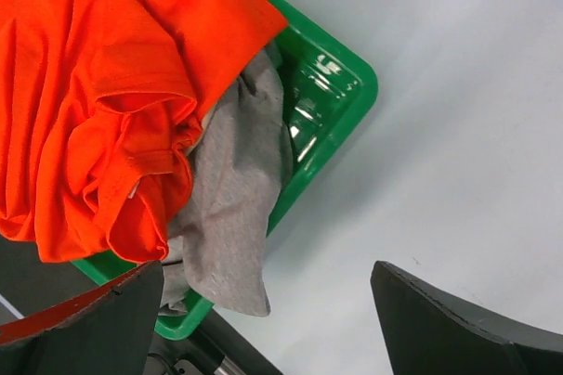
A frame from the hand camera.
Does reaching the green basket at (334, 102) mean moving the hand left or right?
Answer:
Right.
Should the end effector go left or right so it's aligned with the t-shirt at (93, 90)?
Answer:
Left.
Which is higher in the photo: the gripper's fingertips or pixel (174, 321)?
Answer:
The gripper's fingertips.
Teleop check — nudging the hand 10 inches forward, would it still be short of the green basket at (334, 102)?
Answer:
No.
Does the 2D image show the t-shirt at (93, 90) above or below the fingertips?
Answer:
Above.
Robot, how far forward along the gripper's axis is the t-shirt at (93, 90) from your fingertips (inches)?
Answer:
Roughly 3.7 inches.
